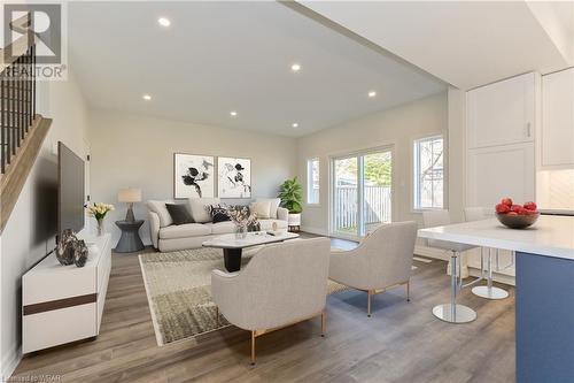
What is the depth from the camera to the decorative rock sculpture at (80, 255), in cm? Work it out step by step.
Edges: (81, 239), (80, 267)
Actual size across the view ≈ 21.3 cm
Size in the image = √((81 - 80)² + (267 - 239)²) = 28 px
Focal length ≈ 250 px
Depth = focal length × actual size / size in the image = 250 × 21.3 / 28 = 190.2 cm
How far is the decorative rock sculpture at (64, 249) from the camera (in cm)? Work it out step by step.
Edges: (68, 228), (63, 265)
Actual size across the view ≈ 28.2 cm
Size in the image = √((68 - 63)² + (265 - 228)²) = 37 px
Depth = focal length × actual size / size in the image = 250 × 28.2 / 37 = 190.5 cm
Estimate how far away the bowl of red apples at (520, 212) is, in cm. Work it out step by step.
Edges: (495, 213), (539, 213)
Actual size across the view ≈ 27.8 cm
Size in the image = 539 - 495 = 44 px
Depth = focal length × actual size / size in the image = 250 × 27.8 / 44 = 158.0 cm
